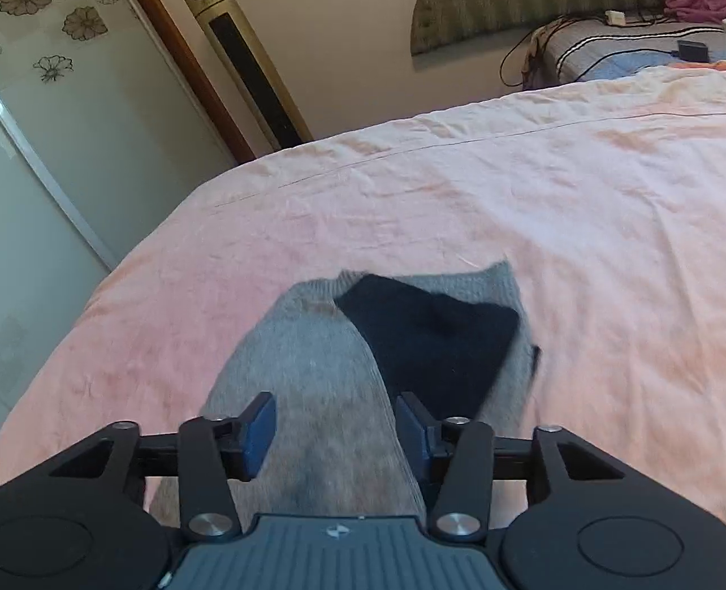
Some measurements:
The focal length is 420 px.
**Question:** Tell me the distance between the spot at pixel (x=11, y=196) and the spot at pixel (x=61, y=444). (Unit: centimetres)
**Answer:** 69 cm

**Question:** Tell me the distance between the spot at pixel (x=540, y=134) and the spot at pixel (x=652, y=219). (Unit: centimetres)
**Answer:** 21 cm

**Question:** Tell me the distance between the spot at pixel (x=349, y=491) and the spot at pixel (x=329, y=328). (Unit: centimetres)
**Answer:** 12 cm

